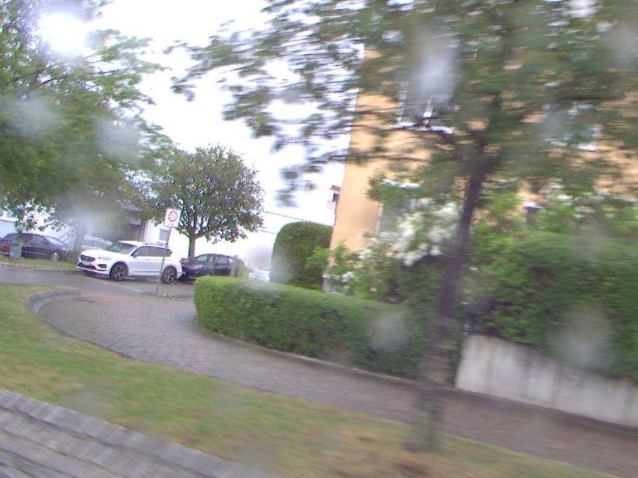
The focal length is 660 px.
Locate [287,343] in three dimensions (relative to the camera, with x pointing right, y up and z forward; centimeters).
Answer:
(-52, -177, 1171)

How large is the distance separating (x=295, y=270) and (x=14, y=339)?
45.7 feet

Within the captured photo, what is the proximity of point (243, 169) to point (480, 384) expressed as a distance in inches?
1119

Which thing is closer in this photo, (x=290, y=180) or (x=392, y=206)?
(x=290, y=180)

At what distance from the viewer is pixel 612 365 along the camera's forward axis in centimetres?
804

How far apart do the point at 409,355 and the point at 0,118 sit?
6.06 metres

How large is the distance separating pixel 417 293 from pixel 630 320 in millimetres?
3215

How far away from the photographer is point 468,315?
378 inches

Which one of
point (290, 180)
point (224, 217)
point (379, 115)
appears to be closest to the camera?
point (290, 180)

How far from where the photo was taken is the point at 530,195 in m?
3.59

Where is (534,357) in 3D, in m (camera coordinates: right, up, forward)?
(3.07, -1.62, 9.06)

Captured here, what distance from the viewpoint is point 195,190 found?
3637 cm

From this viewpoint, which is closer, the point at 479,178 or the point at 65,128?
the point at 479,178

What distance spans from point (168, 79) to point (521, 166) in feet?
10.2

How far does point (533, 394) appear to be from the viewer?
29.6ft

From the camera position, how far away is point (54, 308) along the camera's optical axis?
50.8ft

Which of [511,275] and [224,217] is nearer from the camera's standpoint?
[511,275]

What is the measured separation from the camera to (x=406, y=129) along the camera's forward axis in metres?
5.22

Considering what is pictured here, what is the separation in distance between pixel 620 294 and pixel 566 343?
1.00m

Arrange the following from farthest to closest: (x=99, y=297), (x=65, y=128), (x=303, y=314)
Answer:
(x=99, y=297) > (x=303, y=314) > (x=65, y=128)

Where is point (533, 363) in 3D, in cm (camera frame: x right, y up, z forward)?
(306, -170, 905)

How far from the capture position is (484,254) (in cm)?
1030

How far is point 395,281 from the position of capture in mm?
11516
